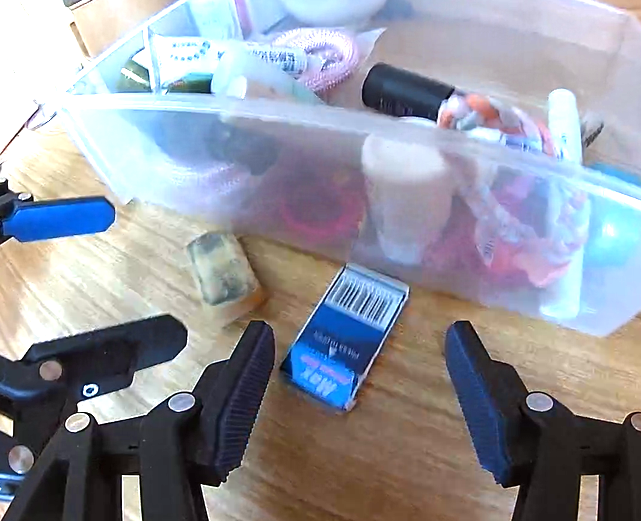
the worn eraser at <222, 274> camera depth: 14.2 centimeters
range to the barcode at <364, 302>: 13.1 centimeters
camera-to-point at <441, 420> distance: 10.9 centimeters
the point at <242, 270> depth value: 14.2 centimeters
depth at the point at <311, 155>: 9.6 centimeters
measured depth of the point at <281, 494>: 10.5 centimeters
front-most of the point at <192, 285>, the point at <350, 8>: the point at <192, 285>
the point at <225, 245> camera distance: 15.1 centimeters
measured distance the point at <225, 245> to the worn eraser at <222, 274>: 1.4 centimeters
